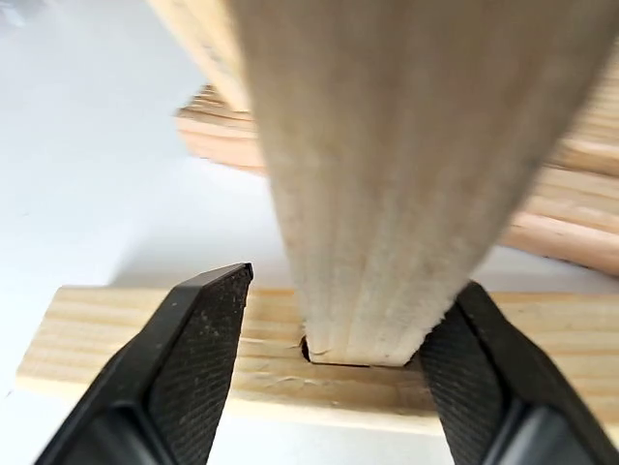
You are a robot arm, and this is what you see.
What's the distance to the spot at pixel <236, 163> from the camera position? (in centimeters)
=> Somewhere near 16.4cm.
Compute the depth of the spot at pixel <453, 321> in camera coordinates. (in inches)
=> I'd say 2.5in.
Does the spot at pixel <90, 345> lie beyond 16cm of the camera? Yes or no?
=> No
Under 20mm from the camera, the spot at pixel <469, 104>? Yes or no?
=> No
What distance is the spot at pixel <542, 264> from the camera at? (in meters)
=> It's roughly 0.115m from the lens.
